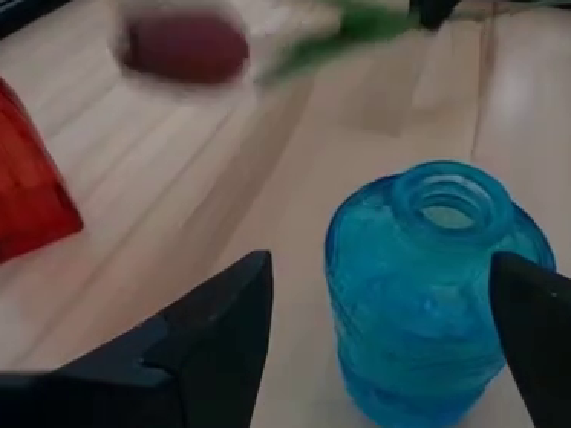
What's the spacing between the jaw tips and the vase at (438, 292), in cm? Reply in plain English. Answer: The separation between the fingertips and the vase at (438, 292) measures 4.3 centimeters.
